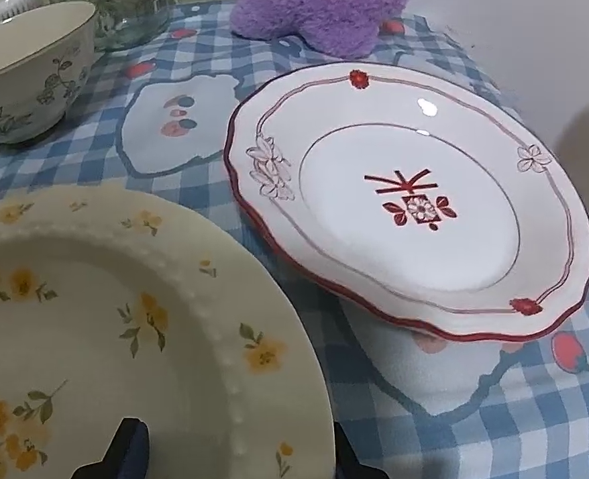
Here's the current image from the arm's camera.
Please report the distance between the lens and pixel (199, 305). Report lengths in centimetres.
Roughly 11.7 centimetres
Measure the straight-line distance from pixel (447, 259) to pixel (437, 375). Report lengths in centimetres.
Roughly 5.6 centimetres
What depth would a depth sensor at the camera report for pixel (520, 326), in centimetres?
Roughly 12.7 centimetres
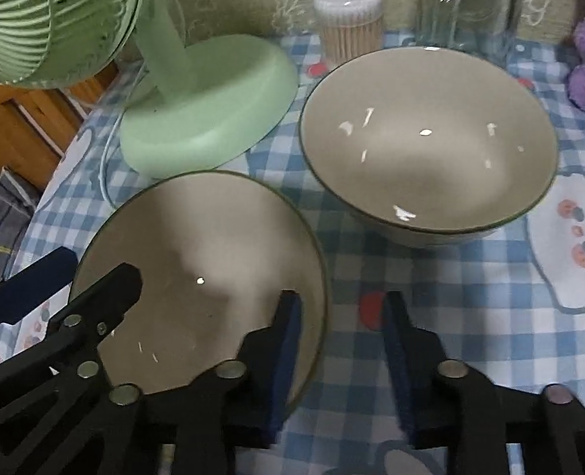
Please report the distance between the lens and pixel (178, 347). Report lengths in centimetres.
Roughly 16.4 centimetres
Measure the straight-line distance from pixel (178, 347) to pixel (129, 361). Report lengths in centimetres.
Roughly 2.6 centimetres
What depth would a depth sensor at the camera report for pixel (342, 258), in centimetres?
Roughly 20.1 centimetres
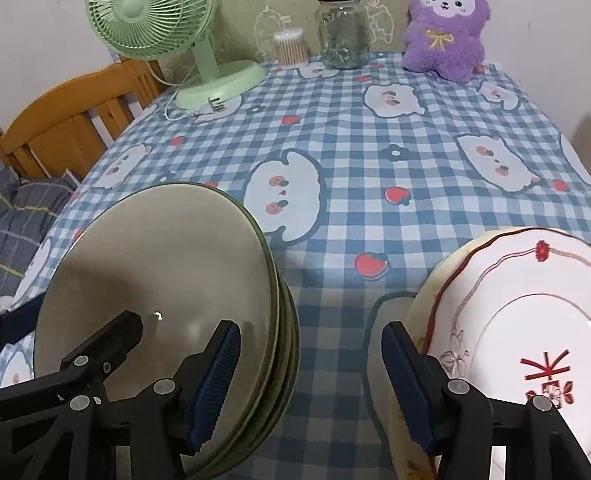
Please report the distance between the lens and pixel (150, 177). Report lengths in centimetres.
Roughly 34.0 centimetres
Measure the straight-line distance from pixel (309, 362) to pixel (150, 177). Report lengths in centimetres.
Roughly 29.5 centimetres
What depth would a depth sensor at the camera report for pixel (306, 29), in centimetres?
Roughly 47.2 centimetres
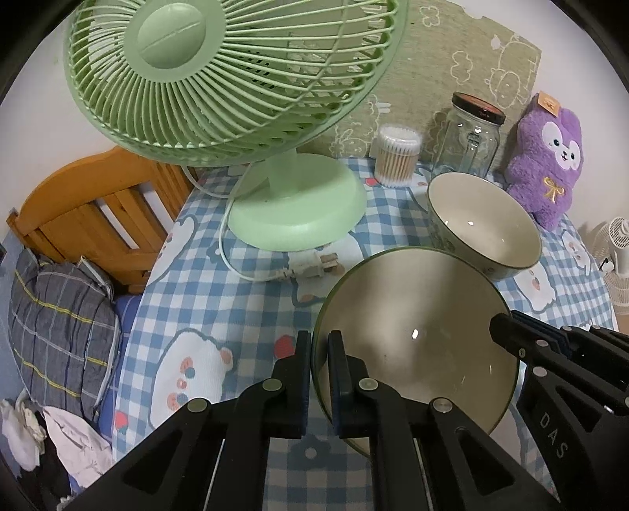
Please report the distance between the lens and pixel (201, 207). Report lengths in centimetres.
Roughly 28.9 centimetres
Measure the straight-line distance from pixel (201, 207) to pixel (379, 147). Report lengths in centimetres.
Roughly 24.3 centimetres
What depth would a depth sensor at the camera report for pixel (298, 88), in centimetres?
Roughly 8.9 centimetres
